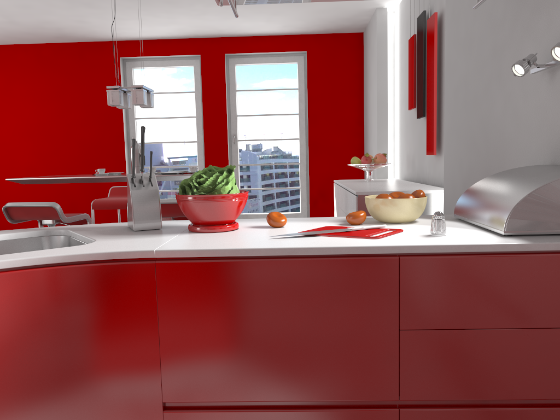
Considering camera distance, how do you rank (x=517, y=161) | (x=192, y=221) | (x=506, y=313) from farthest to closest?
(x=517, y=161) > (x=192, y=221) > (x=506, y=313)

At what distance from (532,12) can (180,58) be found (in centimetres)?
501

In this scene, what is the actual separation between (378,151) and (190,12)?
93.8 inches

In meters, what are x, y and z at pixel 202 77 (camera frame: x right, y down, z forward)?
(-0.96, -1.63, 5.97)

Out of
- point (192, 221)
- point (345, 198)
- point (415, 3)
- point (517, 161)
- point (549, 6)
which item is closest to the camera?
point (192, 221)

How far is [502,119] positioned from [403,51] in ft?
9.68

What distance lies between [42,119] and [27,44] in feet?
3.04

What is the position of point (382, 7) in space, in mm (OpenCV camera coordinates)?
(1037, -2044, 4905)

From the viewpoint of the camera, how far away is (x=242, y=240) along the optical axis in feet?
4.30

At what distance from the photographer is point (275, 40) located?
232 inches

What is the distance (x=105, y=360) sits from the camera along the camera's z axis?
1.22 metres

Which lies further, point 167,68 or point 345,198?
point 167,68

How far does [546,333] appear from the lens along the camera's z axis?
46.8 inches

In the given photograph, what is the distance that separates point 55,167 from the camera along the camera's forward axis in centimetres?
614

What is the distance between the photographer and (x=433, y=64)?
136 inches

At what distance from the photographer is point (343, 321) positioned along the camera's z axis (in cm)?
120

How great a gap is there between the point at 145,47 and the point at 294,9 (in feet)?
6.88

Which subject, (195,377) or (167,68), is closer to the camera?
(195,377)

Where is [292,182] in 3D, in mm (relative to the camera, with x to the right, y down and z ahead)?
(164, -346, 6191)

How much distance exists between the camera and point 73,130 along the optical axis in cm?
609

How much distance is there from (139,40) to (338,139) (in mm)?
2728

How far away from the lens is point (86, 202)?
243 inches

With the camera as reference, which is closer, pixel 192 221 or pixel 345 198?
pixel 192 221
